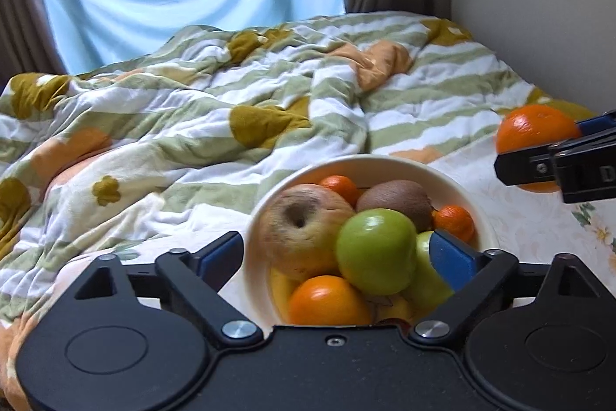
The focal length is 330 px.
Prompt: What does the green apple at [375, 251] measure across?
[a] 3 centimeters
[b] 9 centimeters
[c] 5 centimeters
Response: c

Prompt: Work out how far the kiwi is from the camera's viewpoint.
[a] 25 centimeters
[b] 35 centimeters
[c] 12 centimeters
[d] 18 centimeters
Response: a

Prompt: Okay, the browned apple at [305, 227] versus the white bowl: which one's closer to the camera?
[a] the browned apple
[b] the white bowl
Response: a

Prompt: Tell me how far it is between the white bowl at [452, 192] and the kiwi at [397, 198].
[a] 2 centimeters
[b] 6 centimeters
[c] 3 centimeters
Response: b

